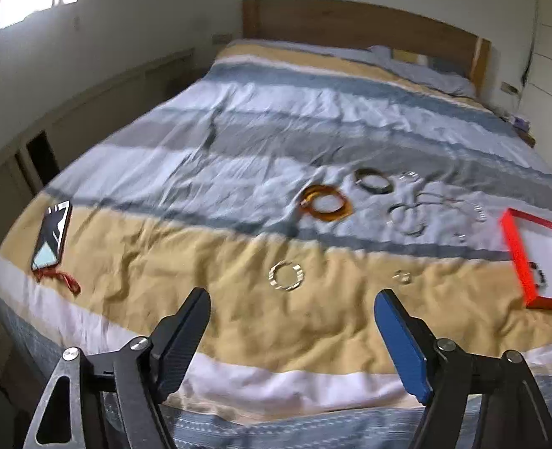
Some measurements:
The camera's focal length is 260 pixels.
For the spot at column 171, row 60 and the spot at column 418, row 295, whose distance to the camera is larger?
the spot at column 171, row 60
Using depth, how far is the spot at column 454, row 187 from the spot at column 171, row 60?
around 75.4 in
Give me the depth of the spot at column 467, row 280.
around 11.3 in
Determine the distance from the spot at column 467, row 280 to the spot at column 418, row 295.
around 3.7 in
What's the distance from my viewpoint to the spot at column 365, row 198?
around 16.4 in
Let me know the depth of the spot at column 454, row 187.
around 17.8 in
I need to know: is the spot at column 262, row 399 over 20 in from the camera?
no
